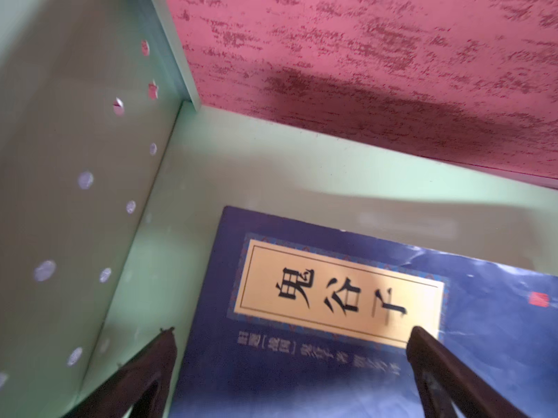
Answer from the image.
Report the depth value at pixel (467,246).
That's 13.4 cm.
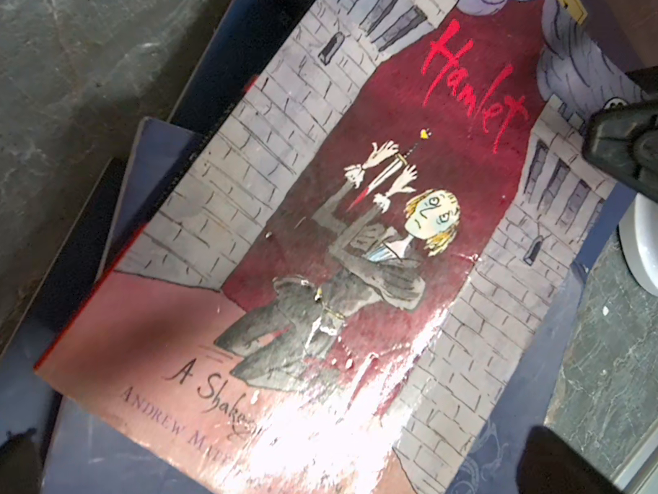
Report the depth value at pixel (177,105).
That's 15.3 cm.
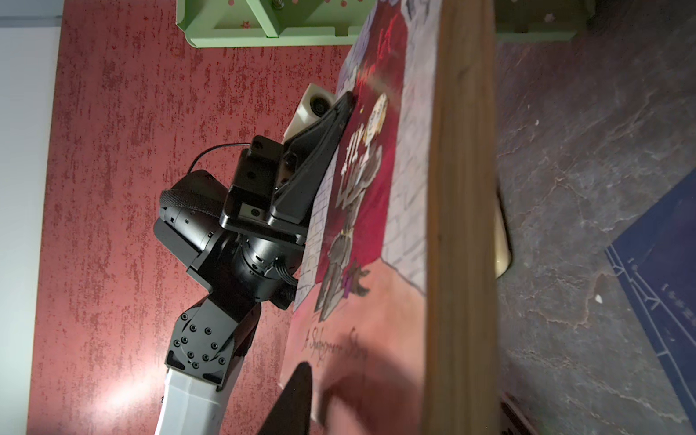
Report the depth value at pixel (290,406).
That's 7.5 cm.
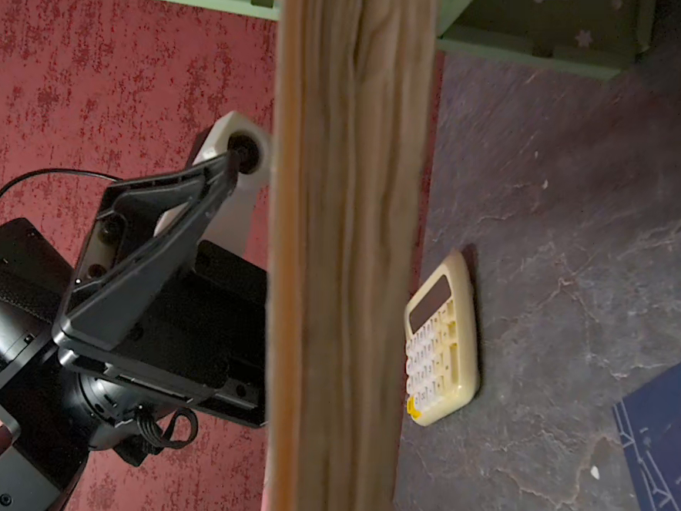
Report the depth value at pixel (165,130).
That's 63.6 cm.
